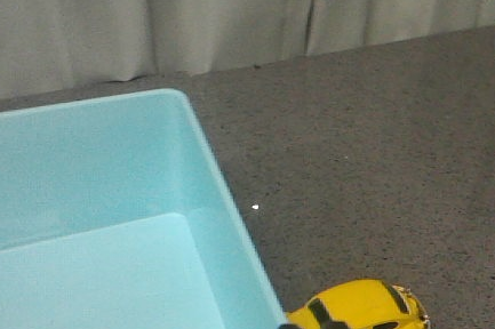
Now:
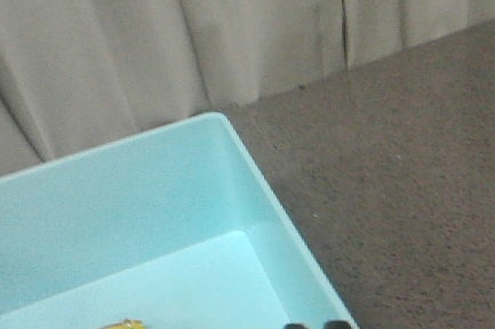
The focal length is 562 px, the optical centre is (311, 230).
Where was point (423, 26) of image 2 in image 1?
[387, 27]
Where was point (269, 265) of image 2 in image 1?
[205, 256]
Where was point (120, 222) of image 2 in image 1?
[48, 188]
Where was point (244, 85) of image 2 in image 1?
[197, 54]
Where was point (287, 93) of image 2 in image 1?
[241, 70]
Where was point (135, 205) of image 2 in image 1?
[67, 173]
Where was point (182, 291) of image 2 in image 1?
[108, 270]
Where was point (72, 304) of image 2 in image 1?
out of view
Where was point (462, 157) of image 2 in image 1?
[408, 167]
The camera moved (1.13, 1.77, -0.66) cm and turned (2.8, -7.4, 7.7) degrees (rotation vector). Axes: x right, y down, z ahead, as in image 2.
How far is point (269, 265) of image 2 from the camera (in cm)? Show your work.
Match in image 1: (205, 256)
Lens distortion: small
With the camera's turn undone = (205, 256) rotated by (-2.8, 7.4, -7.7) degrees = (285, 292)
Shift in y = 292 − 265 = 27 px
Pixels from centre = 292 − 230 = 62 px
Depth = (focal length × move down − pixels from centre × move ahead) / shift = (562 × 1.77 − 62 × (-0.66)) / 27 = (994.74 − (-40.92)) / 27 = 1035.66 / 27 = 38.4 cm
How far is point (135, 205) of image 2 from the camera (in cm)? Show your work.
Match in image 1: (67, 173)
Lens distortion: small
With the camera's turn undone = (67, 173) rotated by (-2.8, 7.4, -7.7) degrees = (146, 229)
Shift in y = 229 − 205 = 24 px
Pixels from centre = 229 − 230 = -1 px
Depth = (focal length × move down − pixels from centre × move ahead) / shift = (562 × 1.77 − (-1) × (-0.66)) / 24 = (994.74 − 0.66) / 24 = 994.08 / 24 = 41.4 cm
